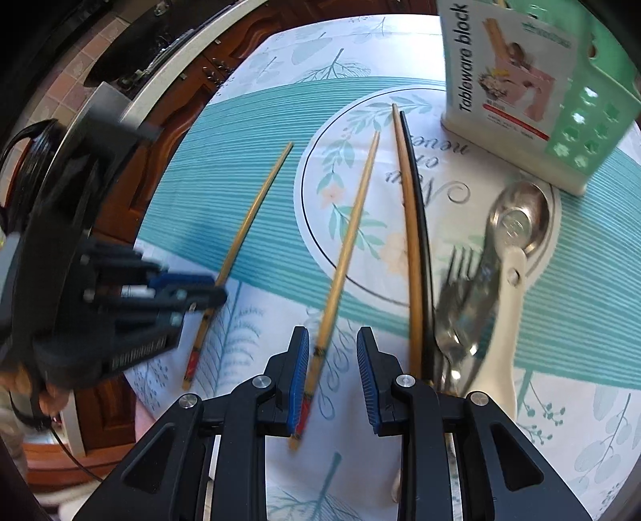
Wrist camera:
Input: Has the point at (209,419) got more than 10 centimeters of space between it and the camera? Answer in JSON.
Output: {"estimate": false}
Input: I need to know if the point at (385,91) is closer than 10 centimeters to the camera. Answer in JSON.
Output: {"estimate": false}
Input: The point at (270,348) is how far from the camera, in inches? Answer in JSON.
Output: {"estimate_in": 6.4}
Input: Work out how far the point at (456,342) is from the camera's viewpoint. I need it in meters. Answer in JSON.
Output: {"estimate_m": 0.118}
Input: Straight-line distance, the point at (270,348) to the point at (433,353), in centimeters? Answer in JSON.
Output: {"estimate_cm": 10.6}
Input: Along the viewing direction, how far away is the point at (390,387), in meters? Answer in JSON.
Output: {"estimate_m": 0.079}
